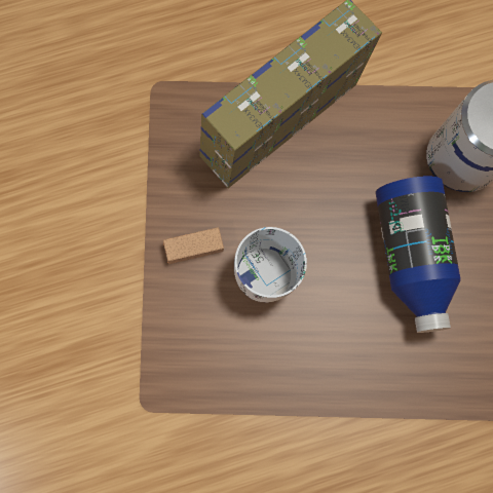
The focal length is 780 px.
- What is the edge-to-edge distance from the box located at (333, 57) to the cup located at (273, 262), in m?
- 0.06 meters.
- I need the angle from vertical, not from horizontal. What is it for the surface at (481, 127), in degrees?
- 90 degrees.
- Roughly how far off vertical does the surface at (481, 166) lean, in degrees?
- 0 degrees.
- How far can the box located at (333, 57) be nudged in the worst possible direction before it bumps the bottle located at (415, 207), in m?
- 0.10 meters.
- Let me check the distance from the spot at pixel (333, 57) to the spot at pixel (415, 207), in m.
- 0.16 meters.
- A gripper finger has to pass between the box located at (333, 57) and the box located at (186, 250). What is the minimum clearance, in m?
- 0.04 meters.
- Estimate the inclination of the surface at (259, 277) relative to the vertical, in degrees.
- 90 degrees.
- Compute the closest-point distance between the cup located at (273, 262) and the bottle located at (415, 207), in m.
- 0.08 meters.
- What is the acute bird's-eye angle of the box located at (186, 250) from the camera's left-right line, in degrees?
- 14 degrees.
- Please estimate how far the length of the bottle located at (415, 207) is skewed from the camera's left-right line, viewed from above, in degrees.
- 83 degrees.
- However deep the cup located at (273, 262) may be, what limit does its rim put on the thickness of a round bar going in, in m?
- 0.06 meters.
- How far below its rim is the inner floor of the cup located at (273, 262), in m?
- 0.06 meters.
